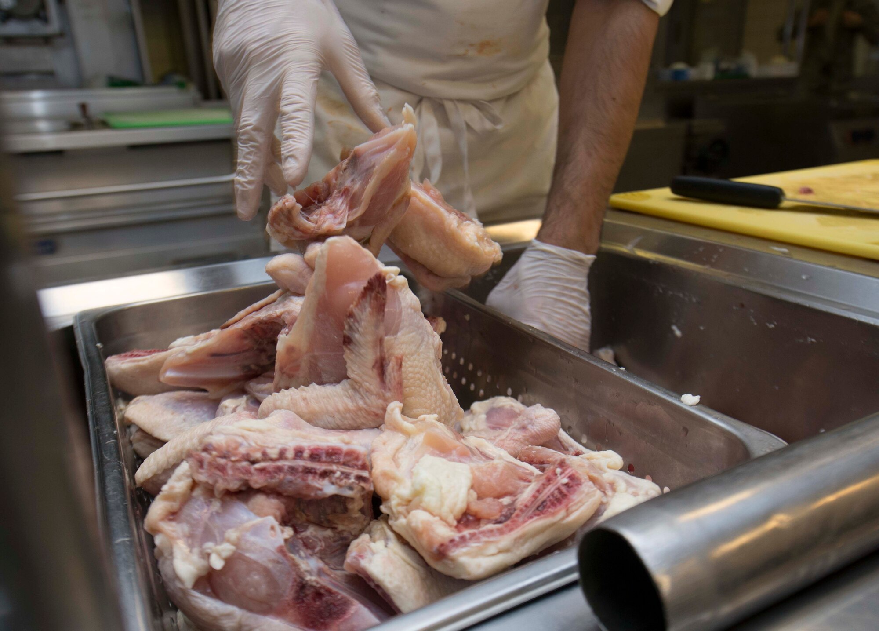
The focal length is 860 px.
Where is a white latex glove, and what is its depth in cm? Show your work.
Location: (548, 292)
Edges: (514, 264), (590, 328)
Apparent span = sqrt((590 - 514)**2 + (328 - 264)**2) = 99 px
True span ~ 10.1 cm
Depth = focal length * true span / apparent span = 860 * 10.1 / 99 = 87.7 cm
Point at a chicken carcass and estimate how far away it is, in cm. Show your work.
Location: (472, 497)
Edges: (372, 466), (575, 529)
Apparent span = sqrt((575 - 372)**2 + (529 - 466)**2) = 213 px
True span ~ 14.2 cm
Depth = focal length * true span / apparent span = 860 * 14.2 / 213 = 57.3 cm
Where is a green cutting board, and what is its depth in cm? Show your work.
Location: (168, 118)
Edges: (103, 119), (231, 115)
Apparent span = sqrt((231 - 103)**2 + (119 - 115)**2) = 128 px
True span ~ 26.3 cm
Depth = focal length * true span / apparent span = 860 * 26.3 / 128 = 176.7 cm
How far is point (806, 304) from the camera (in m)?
0.77
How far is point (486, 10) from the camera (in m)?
1.02
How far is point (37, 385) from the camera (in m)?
0.33
